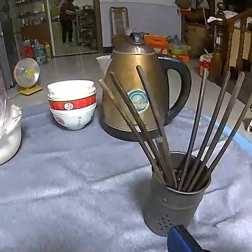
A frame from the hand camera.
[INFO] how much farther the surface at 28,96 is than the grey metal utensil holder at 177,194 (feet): 7.0
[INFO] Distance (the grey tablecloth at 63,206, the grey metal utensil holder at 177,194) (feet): 0.6
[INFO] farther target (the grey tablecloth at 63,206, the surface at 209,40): surface at 209,40
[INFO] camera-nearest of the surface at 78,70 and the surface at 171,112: surface at 171,112
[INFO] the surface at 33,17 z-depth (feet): 12.6
